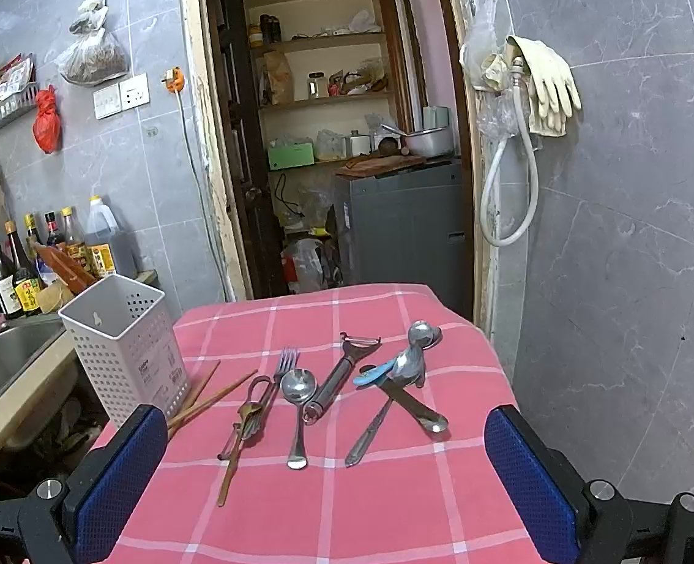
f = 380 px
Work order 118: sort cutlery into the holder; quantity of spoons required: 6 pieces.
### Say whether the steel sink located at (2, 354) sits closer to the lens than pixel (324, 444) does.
No.

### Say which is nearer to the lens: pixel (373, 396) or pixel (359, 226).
Pixel (373, 396).

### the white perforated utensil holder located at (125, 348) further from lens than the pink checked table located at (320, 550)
Yes.

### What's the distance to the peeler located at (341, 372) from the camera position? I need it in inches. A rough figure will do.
18 inches.

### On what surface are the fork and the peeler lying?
They are lying on a table covered with a pink checked cloth.

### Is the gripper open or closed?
It is open.

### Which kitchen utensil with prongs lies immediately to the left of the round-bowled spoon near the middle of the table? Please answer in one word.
Fork

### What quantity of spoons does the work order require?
6 pieces

